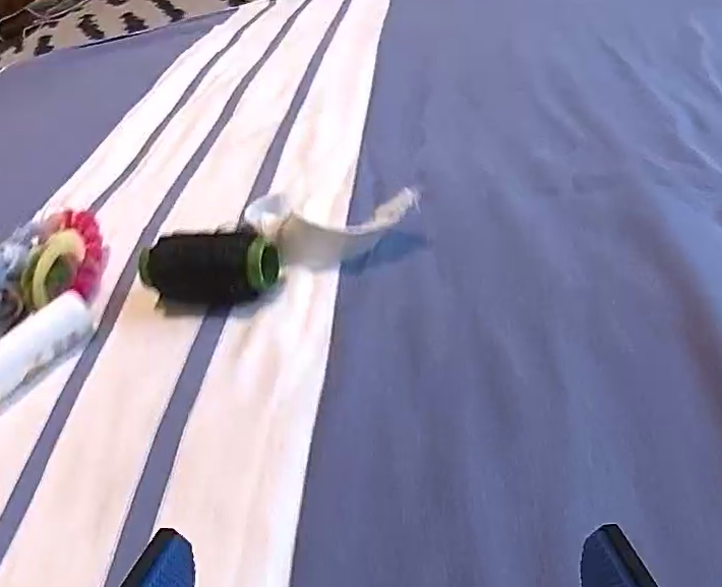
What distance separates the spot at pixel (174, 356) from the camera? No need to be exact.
around 22 centimeters

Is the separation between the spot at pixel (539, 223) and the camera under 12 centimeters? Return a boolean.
false

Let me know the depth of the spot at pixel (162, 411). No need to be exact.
around 19 centimeters

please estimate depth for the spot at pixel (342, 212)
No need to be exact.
around 27 centimeters

